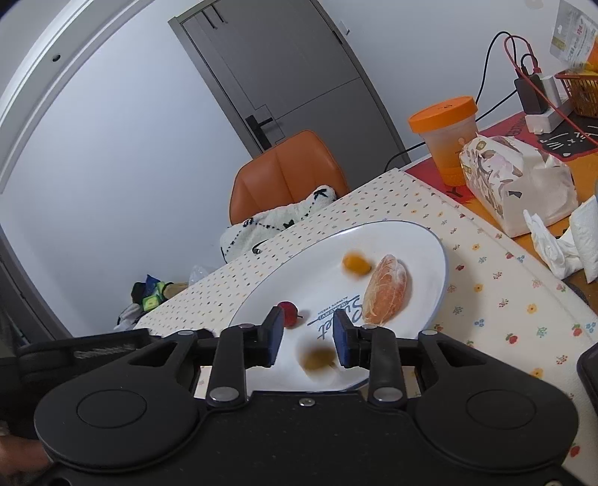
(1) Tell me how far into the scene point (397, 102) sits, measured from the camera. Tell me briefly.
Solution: Looks like 1.33 metres.
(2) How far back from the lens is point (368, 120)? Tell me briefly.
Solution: It's roughly 1.58 metres from the lens.
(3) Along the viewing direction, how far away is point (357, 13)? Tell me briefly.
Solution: 1.01 metres or so.
